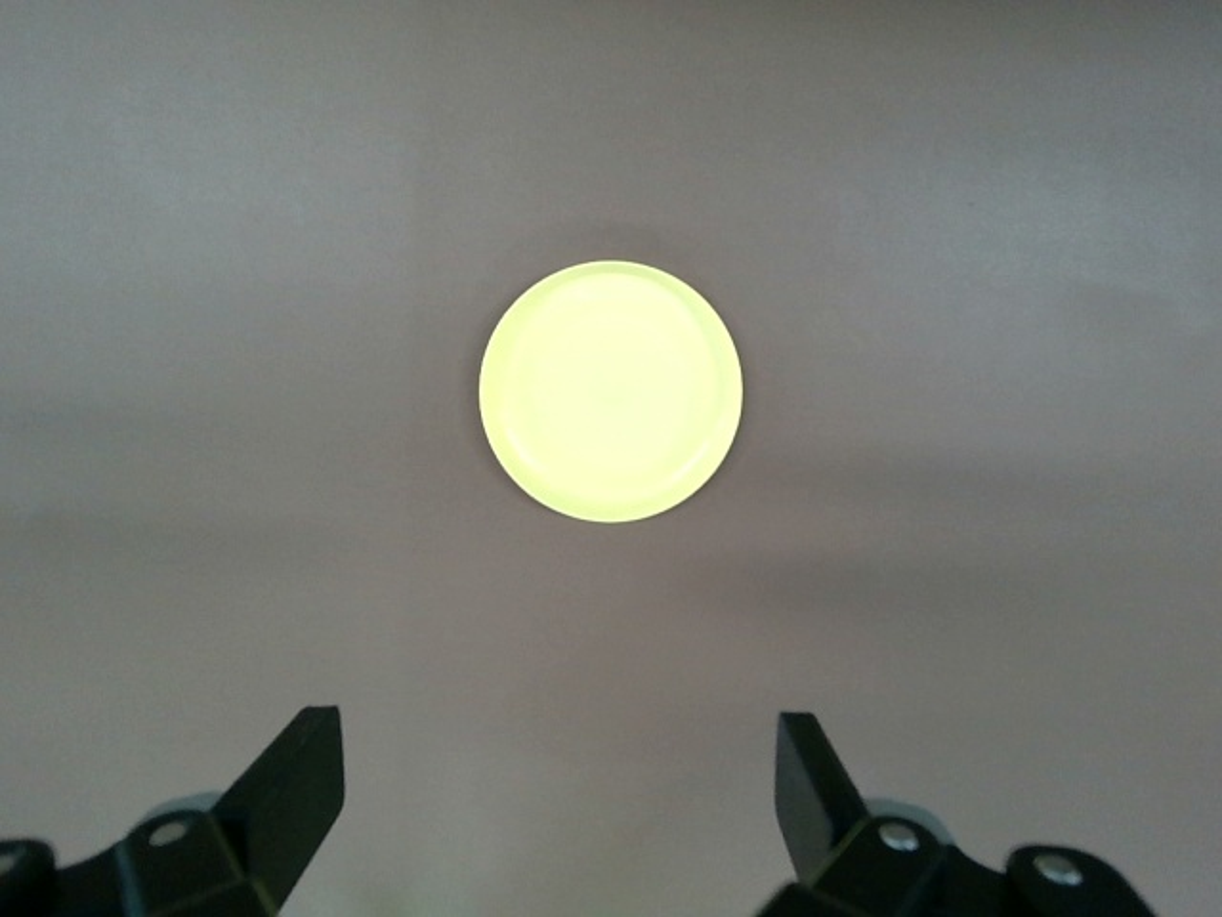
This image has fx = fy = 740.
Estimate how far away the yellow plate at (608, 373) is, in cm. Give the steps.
Real size: about 18.6 cm
Opposite edges: (480, 391), (741, 391)
Size in the image = 741 - 480 = 261 px
Distance from the camera = focal length * real size / size in the image = 740 * 18.6 / 261 = 52.7 cm
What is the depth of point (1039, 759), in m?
0.607
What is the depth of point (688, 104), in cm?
49.7
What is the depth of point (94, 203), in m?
0.499
